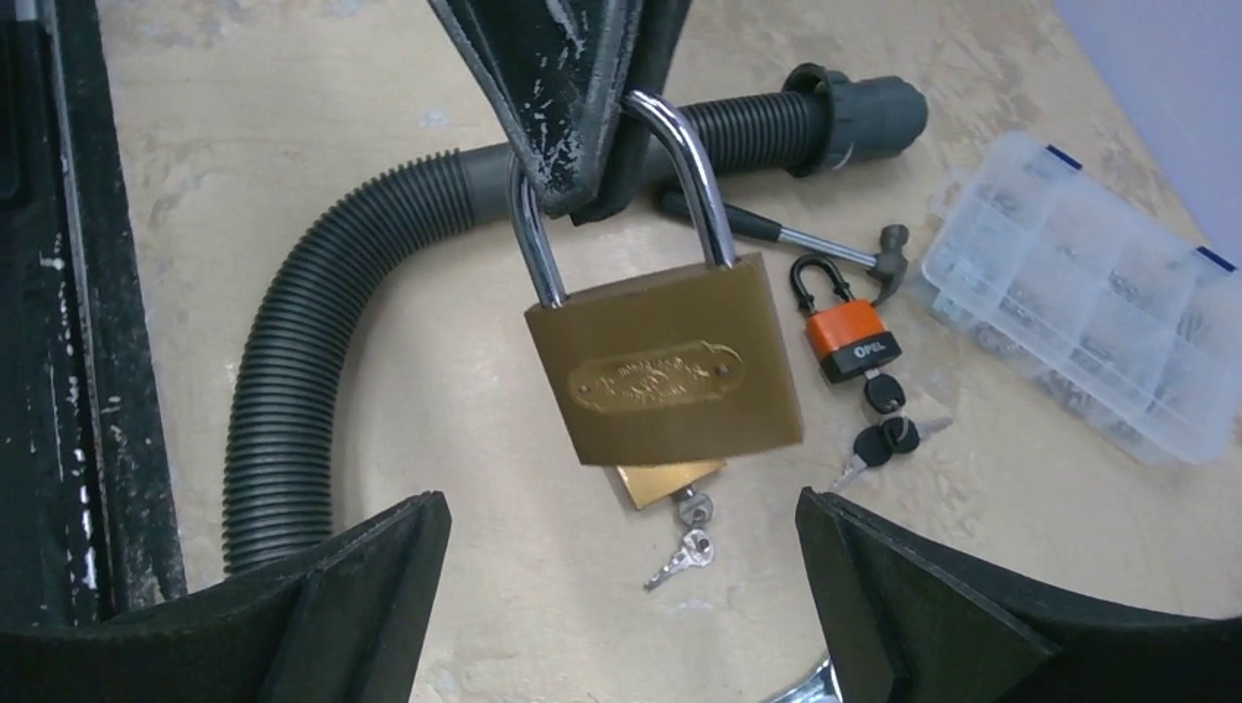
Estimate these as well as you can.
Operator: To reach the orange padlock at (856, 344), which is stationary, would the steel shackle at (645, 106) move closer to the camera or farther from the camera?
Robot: farther
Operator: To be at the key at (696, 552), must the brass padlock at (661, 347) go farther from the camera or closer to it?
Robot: farther
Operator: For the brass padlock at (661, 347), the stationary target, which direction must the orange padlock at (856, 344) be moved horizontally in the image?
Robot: left
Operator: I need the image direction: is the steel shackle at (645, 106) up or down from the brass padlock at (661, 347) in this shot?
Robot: up
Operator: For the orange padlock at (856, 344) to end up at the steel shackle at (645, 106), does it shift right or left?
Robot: left
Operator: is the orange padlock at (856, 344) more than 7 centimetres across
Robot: nope
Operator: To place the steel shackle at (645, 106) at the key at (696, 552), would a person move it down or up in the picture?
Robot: down
